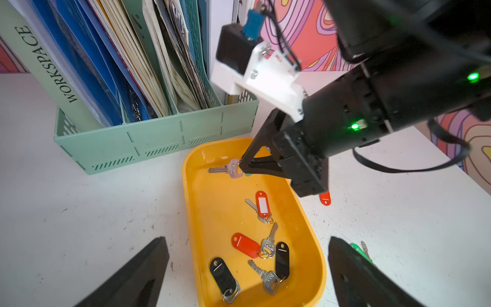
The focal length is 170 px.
[request] Estimate the straight-line distance from the gripper tips to the red-tagged key near (243, 243). Answer in a sentence.
[reply] The gap from the gripper tips to the red-tagged key near (243, 243) is around 20.1 cm.
[request] How far away is the black-tagged key near (282, 247) from the hand's fingertips? Reply in plain English.
[reply] Distance from the fingertips to the black-tagged key near (282, 247): 22.2 cm.
